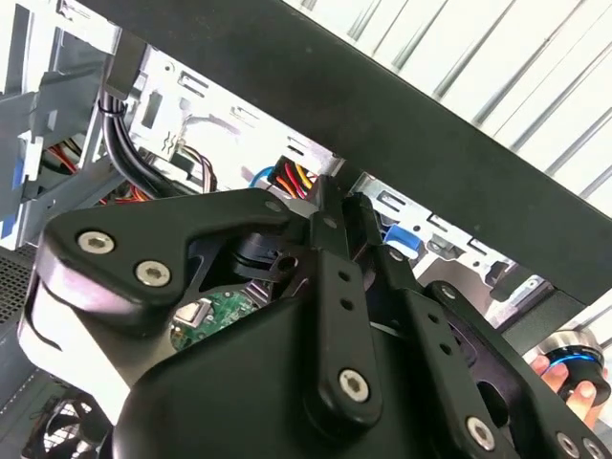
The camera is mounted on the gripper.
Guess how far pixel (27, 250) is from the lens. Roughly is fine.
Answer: 33 cm
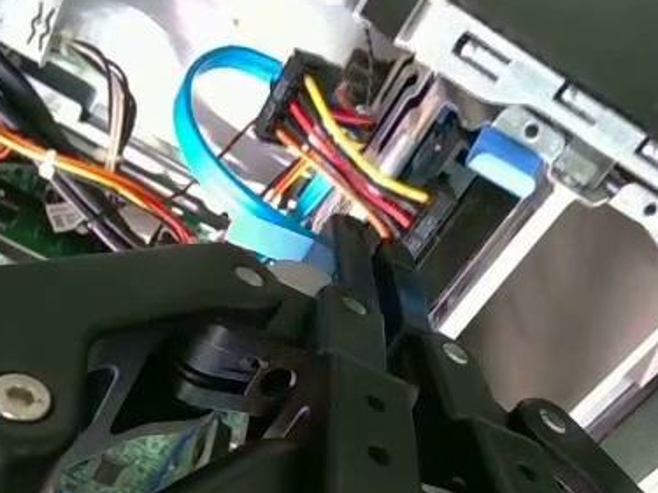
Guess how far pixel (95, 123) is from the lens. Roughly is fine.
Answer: 33 cm
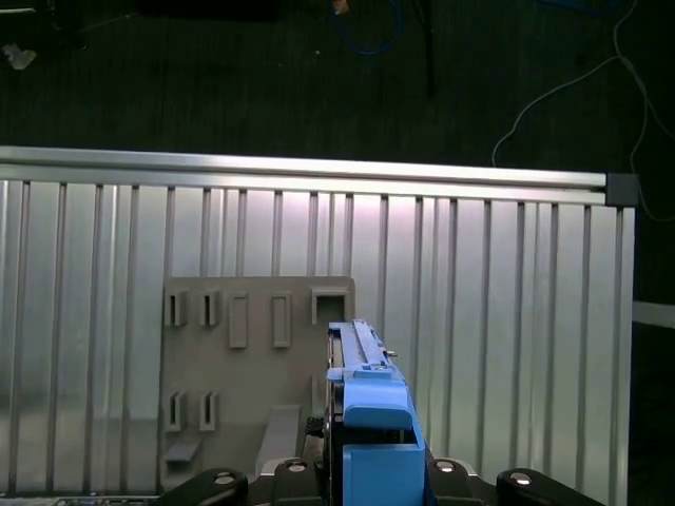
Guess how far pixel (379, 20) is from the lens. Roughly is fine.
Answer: 127 cm
